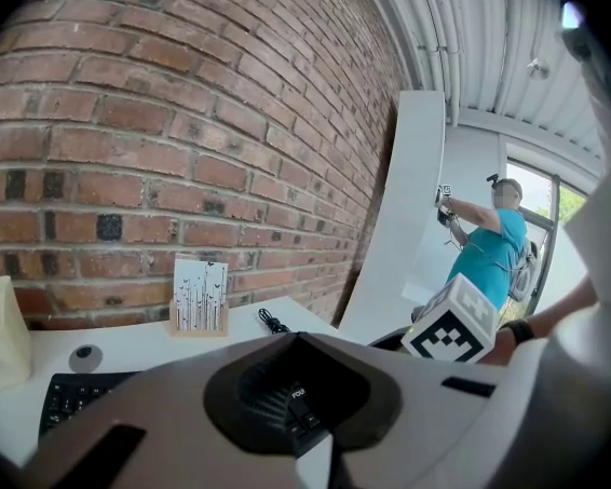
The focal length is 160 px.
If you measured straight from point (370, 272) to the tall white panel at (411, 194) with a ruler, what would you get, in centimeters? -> Approx. 45.8 cm
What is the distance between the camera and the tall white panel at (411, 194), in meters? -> Approx. 0.739 m
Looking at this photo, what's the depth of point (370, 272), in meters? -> Approx. 0.855 m
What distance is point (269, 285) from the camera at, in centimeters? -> Approx. 45.3 cm
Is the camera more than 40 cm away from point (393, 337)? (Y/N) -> N
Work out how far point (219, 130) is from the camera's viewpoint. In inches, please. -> Approx. 9.4 in
